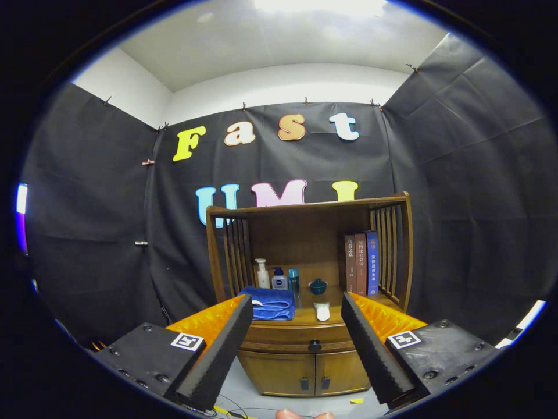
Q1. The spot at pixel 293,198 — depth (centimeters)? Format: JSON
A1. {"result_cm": 119.0}

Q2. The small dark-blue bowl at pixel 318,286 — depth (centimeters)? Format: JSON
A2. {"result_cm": 66.6}

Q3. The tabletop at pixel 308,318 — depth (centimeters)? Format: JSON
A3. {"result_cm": 48.0}

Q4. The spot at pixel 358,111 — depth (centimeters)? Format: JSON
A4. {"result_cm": 131.5}

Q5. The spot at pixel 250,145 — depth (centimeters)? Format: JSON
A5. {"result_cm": 130.8}

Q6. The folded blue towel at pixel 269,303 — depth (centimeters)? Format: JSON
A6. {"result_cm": 51.8}

